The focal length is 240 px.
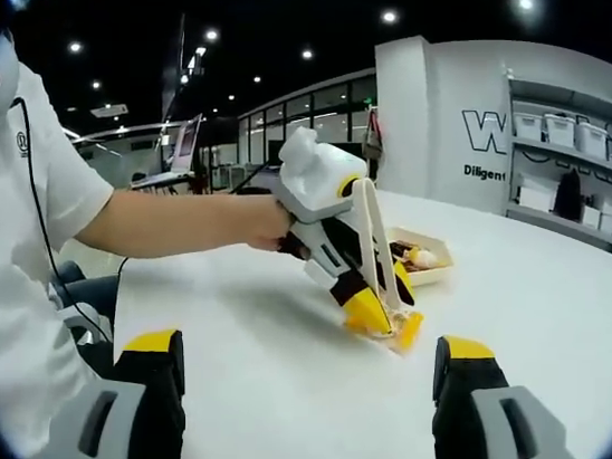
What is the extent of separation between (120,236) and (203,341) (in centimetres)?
18.0

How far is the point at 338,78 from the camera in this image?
3.434 m

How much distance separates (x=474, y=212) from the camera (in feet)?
2.567

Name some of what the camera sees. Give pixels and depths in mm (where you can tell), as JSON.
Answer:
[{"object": "container", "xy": [434, 259], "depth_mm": 300}, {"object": "white table", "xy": [302, 400], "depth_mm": 146}, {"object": "white shirt", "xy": [22, 242]}]

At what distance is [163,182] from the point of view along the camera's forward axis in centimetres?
77.4

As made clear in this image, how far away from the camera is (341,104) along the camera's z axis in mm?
3632

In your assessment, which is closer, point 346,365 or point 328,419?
point 328,419

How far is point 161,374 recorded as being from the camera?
0.063 meters

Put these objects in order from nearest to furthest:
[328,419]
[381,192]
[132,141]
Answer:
1. [328,419]
2. [381,192]
3. [132,141]

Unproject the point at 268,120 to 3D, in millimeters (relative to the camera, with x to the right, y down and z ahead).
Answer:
(-864, -2550, 5024)

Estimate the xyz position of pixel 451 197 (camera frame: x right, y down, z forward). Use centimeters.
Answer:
(163.9, -36.4, 227.3)

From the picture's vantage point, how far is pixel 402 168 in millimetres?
2450

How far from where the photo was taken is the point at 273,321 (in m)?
0.242

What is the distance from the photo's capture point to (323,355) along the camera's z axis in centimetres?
19.4

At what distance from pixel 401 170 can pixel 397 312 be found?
101.32 inches

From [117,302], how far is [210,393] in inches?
8.31

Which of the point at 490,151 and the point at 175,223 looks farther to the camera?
the point at 490,151

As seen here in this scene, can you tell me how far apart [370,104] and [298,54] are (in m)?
1.420
